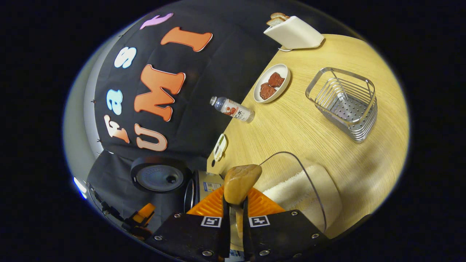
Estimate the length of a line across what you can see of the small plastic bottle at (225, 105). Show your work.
Real span ≈ 19.2 cm
Opposite edges: (210, 99), (253, 118)
Apparent span = √((253 − 210)² + (118 − 99)²) = 47 px
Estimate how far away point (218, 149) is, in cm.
71.6
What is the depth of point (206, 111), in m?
0.719
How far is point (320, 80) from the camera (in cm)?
20.8
